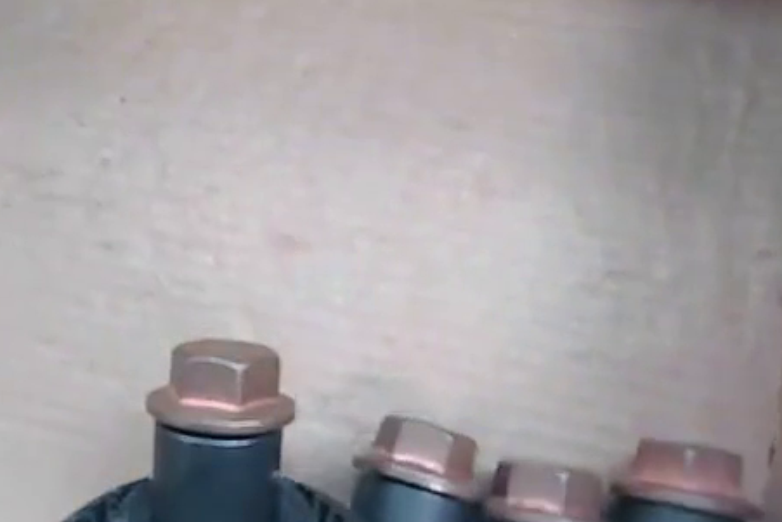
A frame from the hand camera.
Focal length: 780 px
Okay, and how long is the copper-coloured bolt at (411,451)? Measure in inches.

Approximately 0.7 inches.

which is nearer, the cardboard box at (496,179) or the copper-coloured bolt at (411,451)

The copper-coloured bolt.

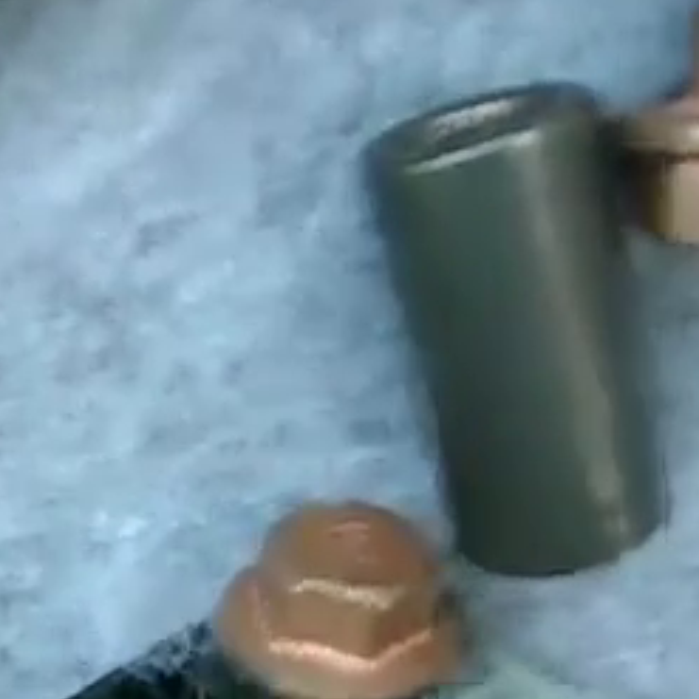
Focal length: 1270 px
Okay, and how long is the dark grey metal sleeve at (493,191)? Measure in inches.

Approximately 1.4 inches.

